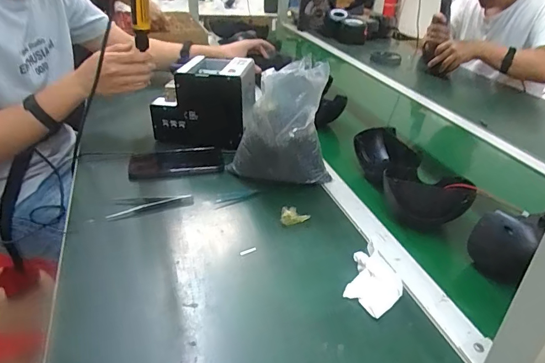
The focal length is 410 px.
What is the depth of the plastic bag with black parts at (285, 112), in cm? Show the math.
Edges: (306, 56), (305, 184)
Actual span ≈ 20.7 cm
Span in pixels = √((306 - 305)² + (184 - 56)²) = 128 px
Distance = focal length · actual span / span in pixels = 410 · 20.7 / 128 = 66.3 cm
